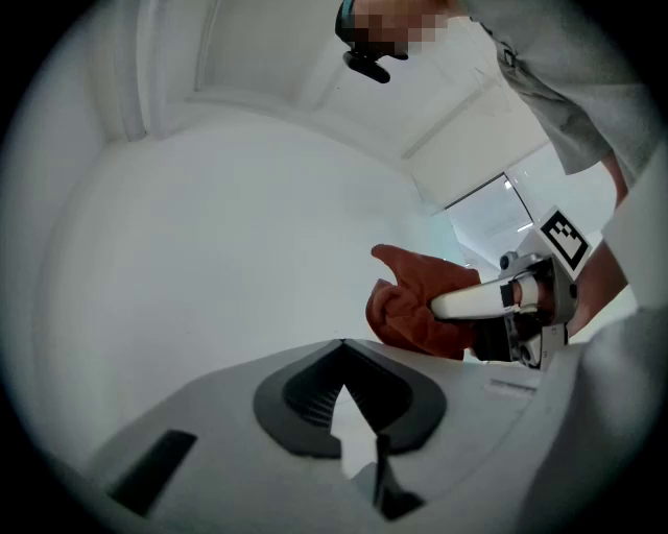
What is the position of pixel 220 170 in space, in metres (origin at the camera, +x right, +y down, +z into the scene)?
(-0.571, -0.475, 0.608)

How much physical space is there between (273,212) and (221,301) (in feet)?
1.461

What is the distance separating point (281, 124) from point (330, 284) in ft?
4.102

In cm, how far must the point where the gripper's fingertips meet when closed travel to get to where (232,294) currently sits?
54.9

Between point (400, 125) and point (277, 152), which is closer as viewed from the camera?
point (277, 152)

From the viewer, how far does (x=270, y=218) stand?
2.188 feet

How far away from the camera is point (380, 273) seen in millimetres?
878

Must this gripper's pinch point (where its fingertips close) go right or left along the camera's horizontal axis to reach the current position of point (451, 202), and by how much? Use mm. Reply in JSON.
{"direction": "right", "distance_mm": 1494}

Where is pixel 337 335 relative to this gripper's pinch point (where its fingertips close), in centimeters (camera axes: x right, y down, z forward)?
(0.0, 24.8, 53.6)

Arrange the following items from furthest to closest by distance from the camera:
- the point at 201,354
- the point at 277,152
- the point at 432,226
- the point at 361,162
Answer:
the point at 432,226, the point at 361,162, the point at 277,152, the point at 201,354

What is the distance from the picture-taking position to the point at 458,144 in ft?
4.516

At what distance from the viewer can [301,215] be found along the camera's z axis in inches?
29.51

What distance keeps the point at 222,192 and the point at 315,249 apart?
1.680ft

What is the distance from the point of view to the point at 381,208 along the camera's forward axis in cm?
109.9

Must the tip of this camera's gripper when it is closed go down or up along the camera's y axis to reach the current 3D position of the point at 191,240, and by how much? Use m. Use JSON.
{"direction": "up", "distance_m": 0.151}

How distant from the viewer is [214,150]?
61.6 centimetres

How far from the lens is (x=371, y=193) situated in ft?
3.624

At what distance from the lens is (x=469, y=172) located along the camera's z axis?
1.422 metres

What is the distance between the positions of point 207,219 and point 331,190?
2.252 feet

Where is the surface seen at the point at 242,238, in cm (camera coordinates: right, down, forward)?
(-37.8, -11.2, 58.0)

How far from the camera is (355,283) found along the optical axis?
77.5 centimetres

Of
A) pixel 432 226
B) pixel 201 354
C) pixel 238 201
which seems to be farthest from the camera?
pixel 432 226

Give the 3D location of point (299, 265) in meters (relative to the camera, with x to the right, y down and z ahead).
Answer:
(-0.158, -0.002, 0.665)

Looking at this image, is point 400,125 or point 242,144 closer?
point 242,144

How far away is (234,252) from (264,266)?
131 mm

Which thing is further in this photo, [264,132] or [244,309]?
[264,132]

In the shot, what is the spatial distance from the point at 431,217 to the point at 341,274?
1427 millimetres
